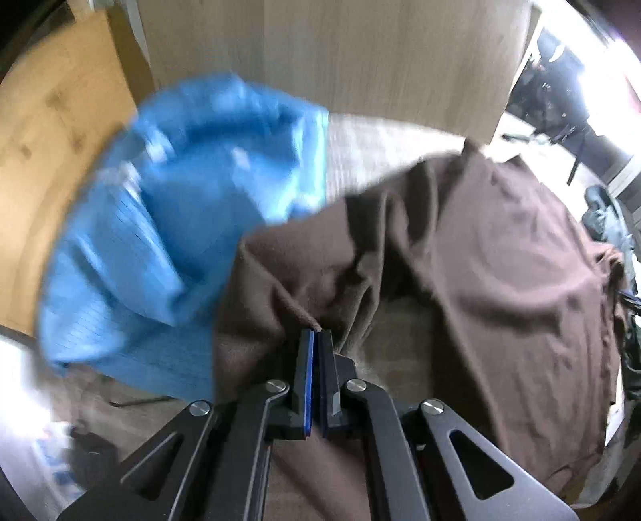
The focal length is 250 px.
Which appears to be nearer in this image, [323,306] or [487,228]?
[323,306]

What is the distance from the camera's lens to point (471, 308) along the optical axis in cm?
18.1

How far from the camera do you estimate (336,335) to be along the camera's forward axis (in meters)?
0.134

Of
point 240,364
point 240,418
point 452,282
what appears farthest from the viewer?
point 452,282

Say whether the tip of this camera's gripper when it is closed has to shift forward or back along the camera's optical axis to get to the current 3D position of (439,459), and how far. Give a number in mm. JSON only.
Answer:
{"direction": "back", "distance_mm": 88}

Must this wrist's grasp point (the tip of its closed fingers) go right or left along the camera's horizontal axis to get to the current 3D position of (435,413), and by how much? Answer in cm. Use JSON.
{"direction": "right", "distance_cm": 3.7}

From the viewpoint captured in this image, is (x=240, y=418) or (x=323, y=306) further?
(x=323, y=306)

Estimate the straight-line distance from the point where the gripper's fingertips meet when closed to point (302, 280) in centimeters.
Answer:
3.4

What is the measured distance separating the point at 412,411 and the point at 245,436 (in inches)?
2.05

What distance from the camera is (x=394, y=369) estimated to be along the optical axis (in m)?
0.158

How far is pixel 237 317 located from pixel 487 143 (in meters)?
0.479

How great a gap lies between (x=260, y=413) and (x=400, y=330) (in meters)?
0.136

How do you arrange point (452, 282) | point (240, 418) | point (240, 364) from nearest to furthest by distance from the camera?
point (240, 418) < point (240, 364) < point (452, 282)

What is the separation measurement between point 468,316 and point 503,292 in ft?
0.172

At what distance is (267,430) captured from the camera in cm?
6.2

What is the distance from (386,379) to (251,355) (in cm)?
9.5

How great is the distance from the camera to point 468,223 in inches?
8.71

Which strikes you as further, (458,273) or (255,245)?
(458,273)

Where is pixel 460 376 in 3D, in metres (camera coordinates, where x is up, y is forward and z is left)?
(-0.082, 0.149, -0.110)

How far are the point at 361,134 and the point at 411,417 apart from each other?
14.84 inches

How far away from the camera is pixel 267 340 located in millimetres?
127

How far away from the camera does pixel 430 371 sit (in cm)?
15.7

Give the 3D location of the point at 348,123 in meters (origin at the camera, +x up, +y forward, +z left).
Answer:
(0.232, 0.342, -0.052)

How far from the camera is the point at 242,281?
130 mm

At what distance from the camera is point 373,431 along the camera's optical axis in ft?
0.178

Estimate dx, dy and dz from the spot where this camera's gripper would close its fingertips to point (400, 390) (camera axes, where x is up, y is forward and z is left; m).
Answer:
(-0.051, 0.020, -0.060)

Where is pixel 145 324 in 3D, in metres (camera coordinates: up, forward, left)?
(-0.043, 0.151, 0.130)
